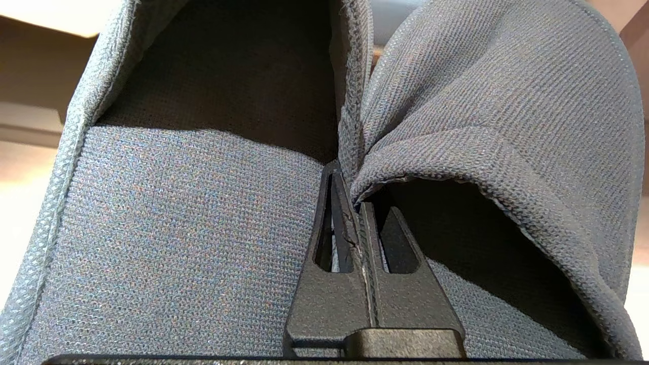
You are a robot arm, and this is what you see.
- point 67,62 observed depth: 34.6 inches
